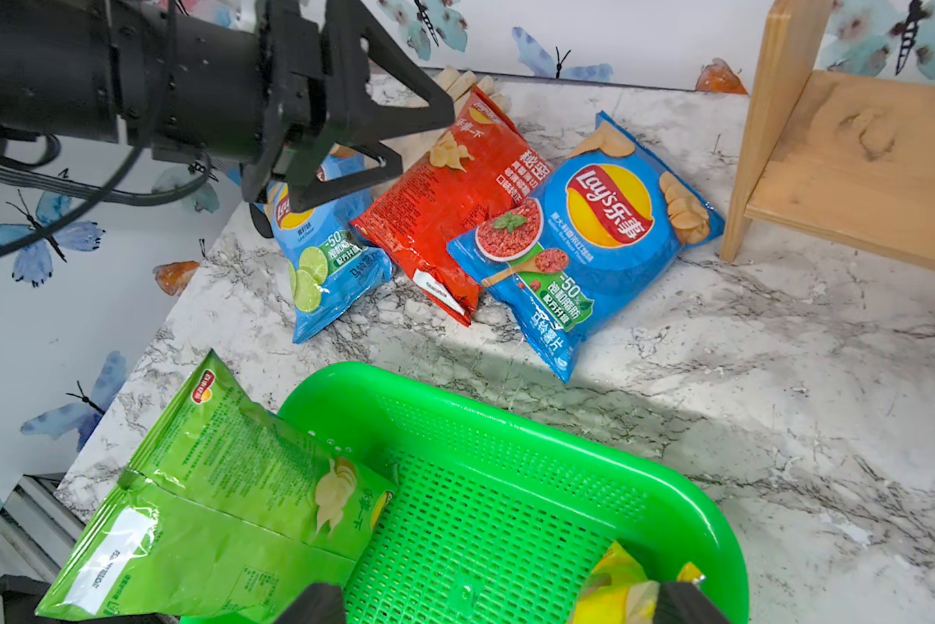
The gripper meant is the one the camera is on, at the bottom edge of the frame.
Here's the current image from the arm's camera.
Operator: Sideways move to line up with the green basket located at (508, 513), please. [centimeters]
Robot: right by 1.7
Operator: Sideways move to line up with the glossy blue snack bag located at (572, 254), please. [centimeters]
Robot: right by 7.3
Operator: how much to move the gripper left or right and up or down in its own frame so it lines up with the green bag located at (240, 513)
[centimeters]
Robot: left by 17.0 and down by 14.3
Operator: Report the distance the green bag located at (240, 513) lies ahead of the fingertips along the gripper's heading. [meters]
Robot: 0.170
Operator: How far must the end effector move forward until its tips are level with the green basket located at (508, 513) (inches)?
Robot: 9.5
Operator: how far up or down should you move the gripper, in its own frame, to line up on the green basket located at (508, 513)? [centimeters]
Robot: down by 21.2
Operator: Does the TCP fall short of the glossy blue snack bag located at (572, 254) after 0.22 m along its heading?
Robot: Yep.
